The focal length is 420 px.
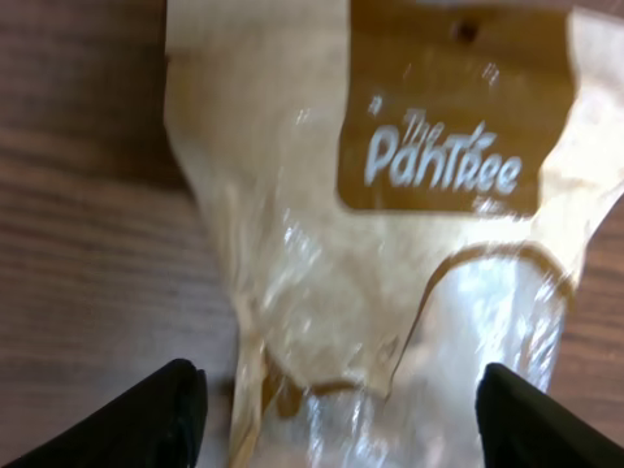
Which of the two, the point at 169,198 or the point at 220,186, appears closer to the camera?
the point at 220,186

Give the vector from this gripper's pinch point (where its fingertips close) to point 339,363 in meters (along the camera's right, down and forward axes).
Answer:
(0.004, 0.000, 0.017)

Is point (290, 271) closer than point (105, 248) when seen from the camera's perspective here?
Yes

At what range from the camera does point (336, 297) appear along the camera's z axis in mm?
107

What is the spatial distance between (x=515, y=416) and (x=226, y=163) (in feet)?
0.261

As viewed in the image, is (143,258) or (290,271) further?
(143,258)

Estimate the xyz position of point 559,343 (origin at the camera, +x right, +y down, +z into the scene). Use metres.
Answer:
(0.105, 0.047, 0.172)

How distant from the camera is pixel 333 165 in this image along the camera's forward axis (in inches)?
3.91

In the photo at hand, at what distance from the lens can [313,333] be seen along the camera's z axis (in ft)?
0.358

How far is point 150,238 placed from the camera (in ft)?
0.427

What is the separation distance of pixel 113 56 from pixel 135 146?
0.023 meters

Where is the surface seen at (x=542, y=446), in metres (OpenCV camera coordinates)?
(0.038, 0.035, 0.066)

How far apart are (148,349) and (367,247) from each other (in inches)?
3.37

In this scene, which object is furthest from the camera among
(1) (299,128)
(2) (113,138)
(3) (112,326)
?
(3) (112,326)

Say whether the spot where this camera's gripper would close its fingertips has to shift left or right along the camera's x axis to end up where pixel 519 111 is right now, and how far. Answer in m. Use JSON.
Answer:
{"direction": "right", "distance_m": 0.052}

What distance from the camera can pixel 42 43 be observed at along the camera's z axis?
0.355 ft

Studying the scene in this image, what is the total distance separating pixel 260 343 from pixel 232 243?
28 millimetres

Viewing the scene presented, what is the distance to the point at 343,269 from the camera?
10.5 centimetres

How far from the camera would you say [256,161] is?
98mm

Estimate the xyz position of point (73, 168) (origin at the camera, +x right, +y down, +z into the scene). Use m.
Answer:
(-0.066, -0.018, 0.120)

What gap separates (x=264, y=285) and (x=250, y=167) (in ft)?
0.094

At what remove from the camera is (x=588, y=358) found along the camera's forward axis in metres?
0.179

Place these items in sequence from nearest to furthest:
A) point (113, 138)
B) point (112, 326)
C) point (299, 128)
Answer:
point (299, 128) → point (113, 138) → point (112, 326)

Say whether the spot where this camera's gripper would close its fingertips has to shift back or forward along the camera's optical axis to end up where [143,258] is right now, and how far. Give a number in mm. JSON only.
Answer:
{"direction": "forward", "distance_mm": 37}

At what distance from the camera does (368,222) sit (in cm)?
10.5

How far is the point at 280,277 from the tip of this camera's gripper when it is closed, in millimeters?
28
